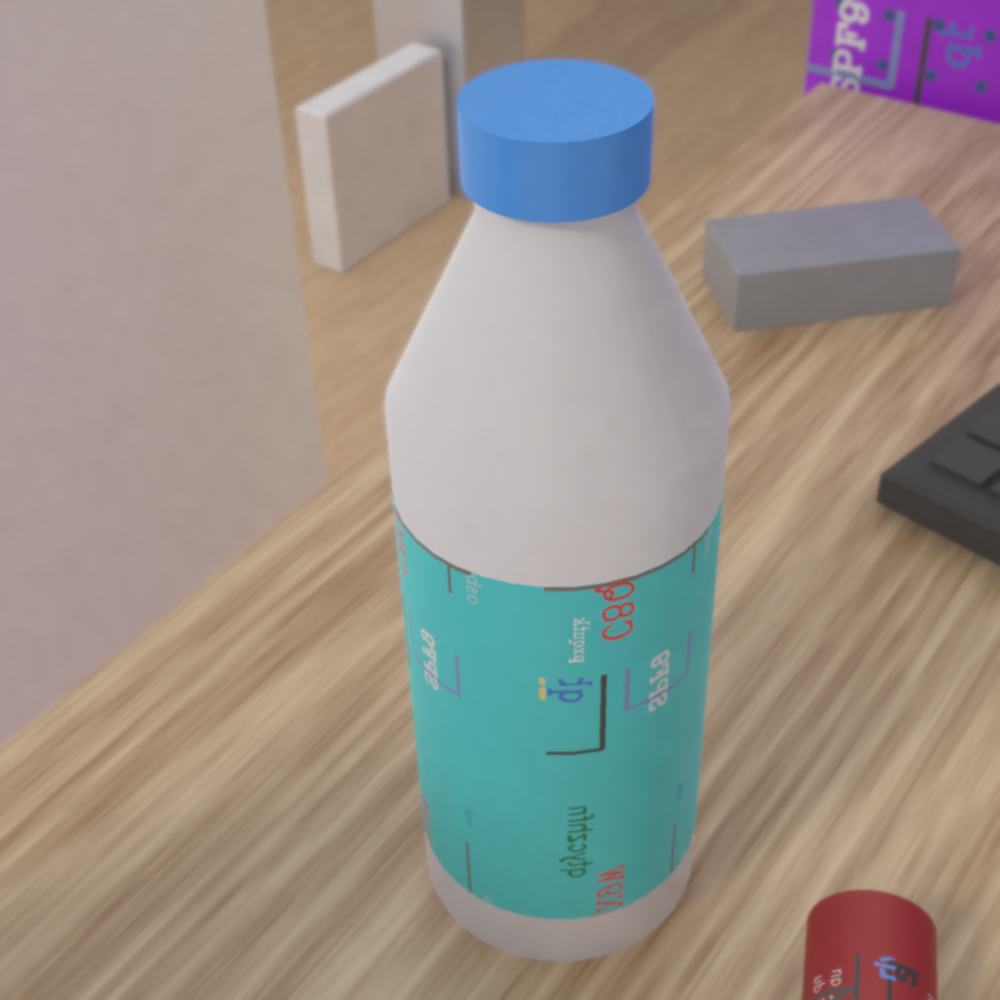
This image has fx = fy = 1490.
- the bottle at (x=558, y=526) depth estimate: 24.2cm
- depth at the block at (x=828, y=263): 49.5cm
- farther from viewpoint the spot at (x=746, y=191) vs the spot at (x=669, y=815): the spot at (x=746, y=191)
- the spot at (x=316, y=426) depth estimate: 103.5cm
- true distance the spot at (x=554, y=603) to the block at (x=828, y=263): 28.0cm
